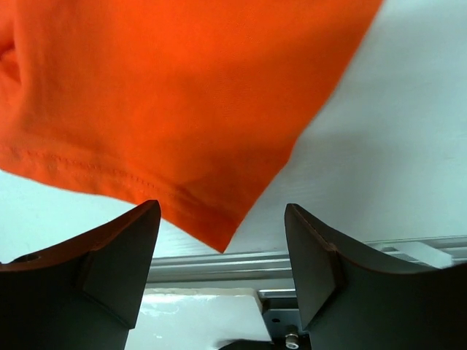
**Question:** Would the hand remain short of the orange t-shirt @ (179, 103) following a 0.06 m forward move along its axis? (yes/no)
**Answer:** No

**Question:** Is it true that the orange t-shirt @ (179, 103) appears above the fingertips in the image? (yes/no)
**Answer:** Yes

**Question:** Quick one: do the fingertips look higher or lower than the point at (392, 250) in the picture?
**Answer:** Higher

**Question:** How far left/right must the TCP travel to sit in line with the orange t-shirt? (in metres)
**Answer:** 0.02 m to the left

